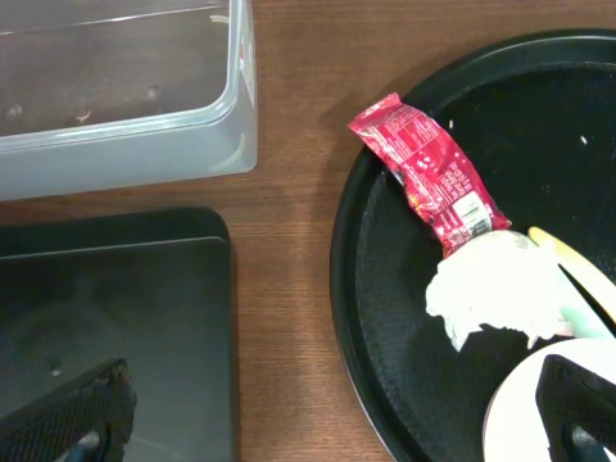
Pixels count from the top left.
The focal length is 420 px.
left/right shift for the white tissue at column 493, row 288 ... right by 9.2 centimetres
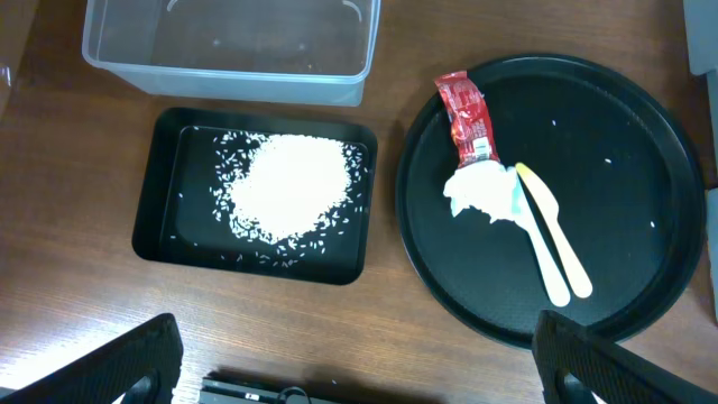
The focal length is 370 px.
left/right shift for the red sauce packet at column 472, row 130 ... right by 13.4 centimetres
